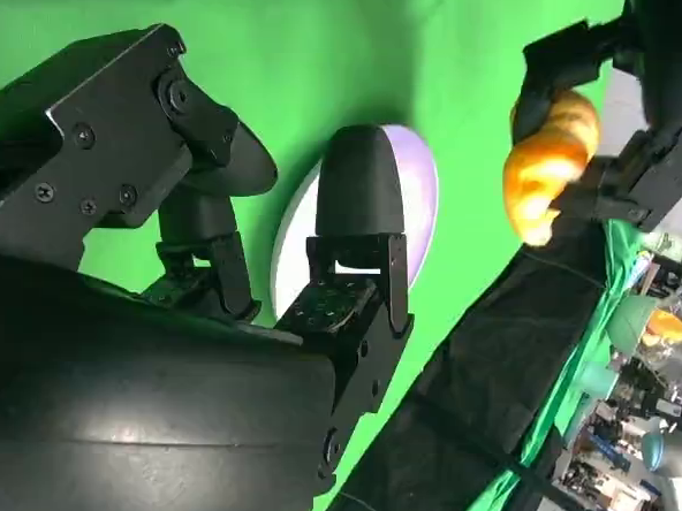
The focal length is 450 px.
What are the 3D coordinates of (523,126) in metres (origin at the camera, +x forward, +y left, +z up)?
(0.276, -0.112, 0.079)

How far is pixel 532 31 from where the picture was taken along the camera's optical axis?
0.479m

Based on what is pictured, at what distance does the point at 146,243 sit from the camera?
0.787 feet

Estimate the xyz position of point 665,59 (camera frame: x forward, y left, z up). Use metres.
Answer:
(0.204, -0.147, 0.089)

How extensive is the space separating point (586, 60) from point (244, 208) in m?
0.212

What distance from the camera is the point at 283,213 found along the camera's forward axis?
0.309 meters

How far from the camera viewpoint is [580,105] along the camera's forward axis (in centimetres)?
26.8

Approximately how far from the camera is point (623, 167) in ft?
0.836

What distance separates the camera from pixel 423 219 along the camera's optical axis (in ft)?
1.421

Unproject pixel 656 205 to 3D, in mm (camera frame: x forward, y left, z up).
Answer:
(263, -184, 29)

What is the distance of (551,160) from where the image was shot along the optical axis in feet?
0.848

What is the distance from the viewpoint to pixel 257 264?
12.57 inches

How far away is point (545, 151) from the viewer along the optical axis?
0.259 meters
